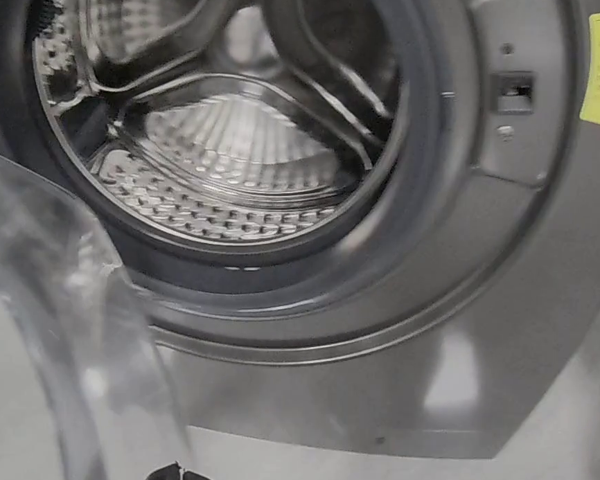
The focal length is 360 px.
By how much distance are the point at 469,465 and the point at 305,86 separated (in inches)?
21.52

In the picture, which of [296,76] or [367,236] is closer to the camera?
[367,236]

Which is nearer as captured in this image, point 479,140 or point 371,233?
point 479,140

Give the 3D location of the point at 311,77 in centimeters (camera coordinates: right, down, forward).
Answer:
(2.3, -20.4, 45.5)

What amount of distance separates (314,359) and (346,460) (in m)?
0.250

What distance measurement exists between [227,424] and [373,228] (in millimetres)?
401

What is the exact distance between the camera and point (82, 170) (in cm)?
31.7

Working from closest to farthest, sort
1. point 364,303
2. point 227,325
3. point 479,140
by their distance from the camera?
point 479,140, point 364,303, point 227,325

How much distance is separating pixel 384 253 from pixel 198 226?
0.213 metres

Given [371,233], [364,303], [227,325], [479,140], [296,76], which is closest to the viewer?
[479,140]

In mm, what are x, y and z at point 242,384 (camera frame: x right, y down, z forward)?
(-60, 165, 393)

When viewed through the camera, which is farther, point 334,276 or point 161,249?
point 161,249

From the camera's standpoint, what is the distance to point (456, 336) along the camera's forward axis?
291 mm

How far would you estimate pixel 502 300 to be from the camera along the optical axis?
0.262m

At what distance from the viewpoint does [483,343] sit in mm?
292

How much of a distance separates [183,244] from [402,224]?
0.710 ft

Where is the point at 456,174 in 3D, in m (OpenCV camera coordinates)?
(0.092, -0.038, 0.215)

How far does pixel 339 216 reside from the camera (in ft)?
1.026

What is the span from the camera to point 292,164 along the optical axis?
1.660ft

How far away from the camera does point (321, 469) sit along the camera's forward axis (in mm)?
470

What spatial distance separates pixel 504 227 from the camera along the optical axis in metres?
0.229

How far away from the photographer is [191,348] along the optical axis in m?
0.360

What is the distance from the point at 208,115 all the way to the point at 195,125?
0.027 meters
